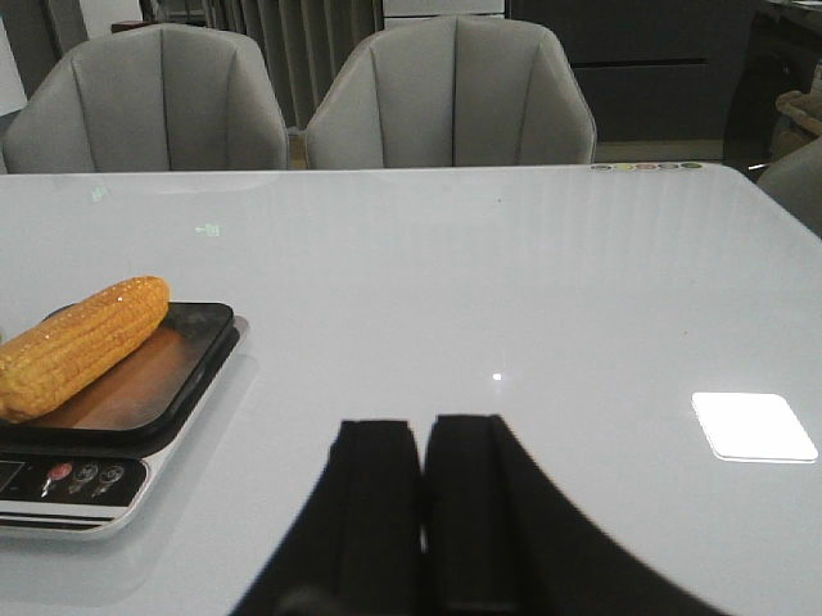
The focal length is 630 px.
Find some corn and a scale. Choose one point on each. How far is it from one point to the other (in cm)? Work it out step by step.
Corn: pixel (64, 353), depth ≈ 35.5 cm
Scale: pixel (81, 465), depth ≈ 33.8 cm
Gap across the image ≈ 6.0 cm
Depth gap = 35.5 − 33.8 = 1.7 cm
Straight-line distance = √(gap across the image² + depth gap²) = √(6.0² + 1.7²) = 6.2 cm
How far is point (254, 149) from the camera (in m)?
1.089
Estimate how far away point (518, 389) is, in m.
0.421
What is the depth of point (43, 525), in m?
0.304
